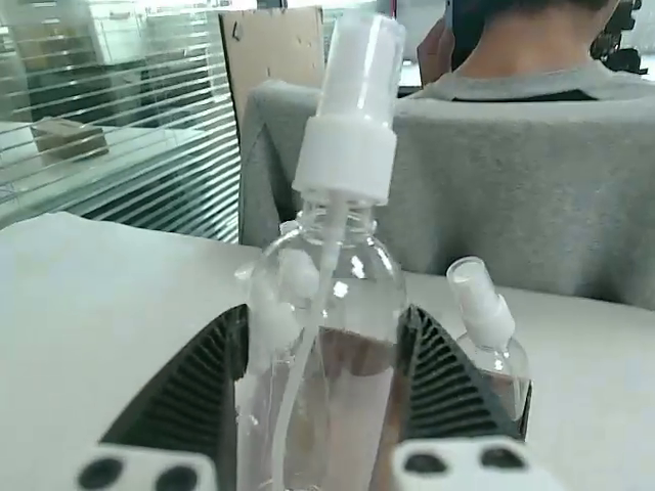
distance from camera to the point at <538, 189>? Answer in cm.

43.0

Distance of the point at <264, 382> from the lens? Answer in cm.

12.8

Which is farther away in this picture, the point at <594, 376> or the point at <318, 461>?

point at <594, 376>

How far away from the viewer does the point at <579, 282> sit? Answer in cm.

46.8

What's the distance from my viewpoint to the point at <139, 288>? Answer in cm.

53.4

